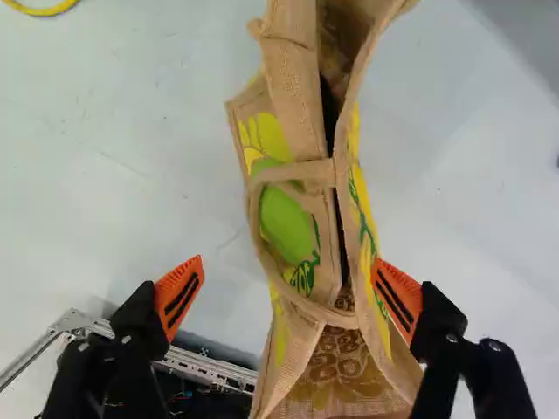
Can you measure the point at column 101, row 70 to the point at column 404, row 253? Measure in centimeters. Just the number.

73.8

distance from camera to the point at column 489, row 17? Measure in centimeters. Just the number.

36.0

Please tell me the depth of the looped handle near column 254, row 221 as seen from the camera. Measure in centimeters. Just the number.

39.3

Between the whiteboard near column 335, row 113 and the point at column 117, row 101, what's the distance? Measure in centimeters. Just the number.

No whiteboard in this image.

